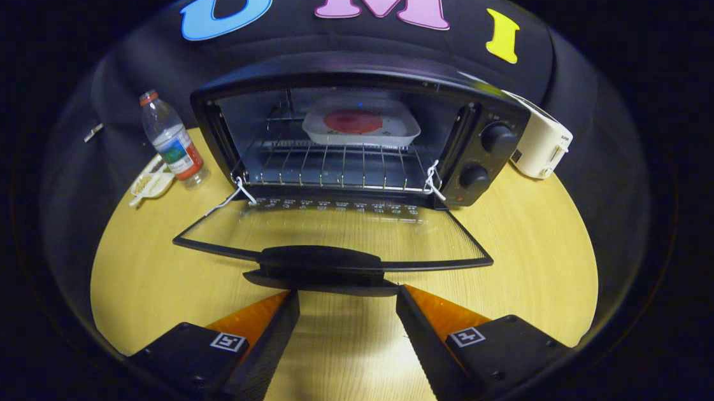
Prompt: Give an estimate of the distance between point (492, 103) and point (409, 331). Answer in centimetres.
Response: 20.4

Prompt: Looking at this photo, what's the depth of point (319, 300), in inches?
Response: 6.6

